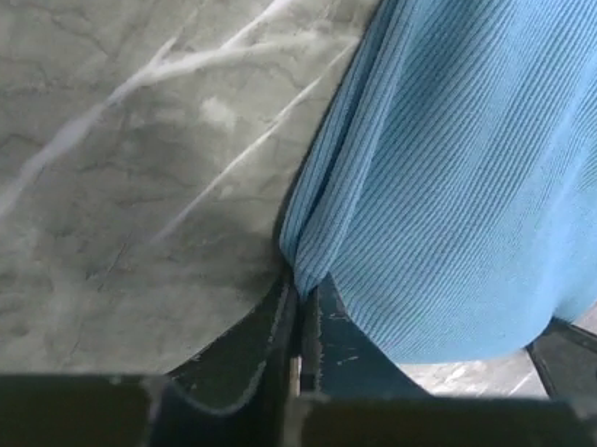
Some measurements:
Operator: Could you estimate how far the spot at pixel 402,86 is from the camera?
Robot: The camera is 12.9cm from the spot at pixel 402,86.
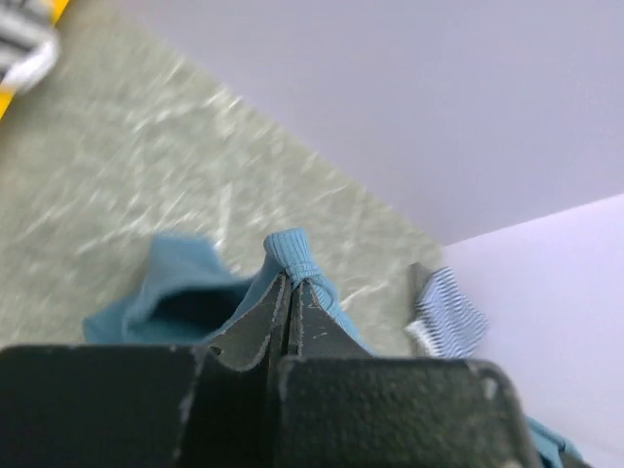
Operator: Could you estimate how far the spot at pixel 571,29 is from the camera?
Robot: The camera is 49.9cm from the spot at pixel 571,29.
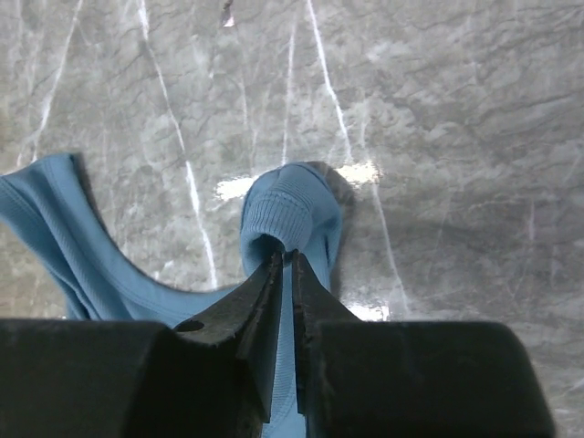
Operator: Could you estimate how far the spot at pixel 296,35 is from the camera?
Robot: The camera is 18.6cm from the spot at pixel 296,35.
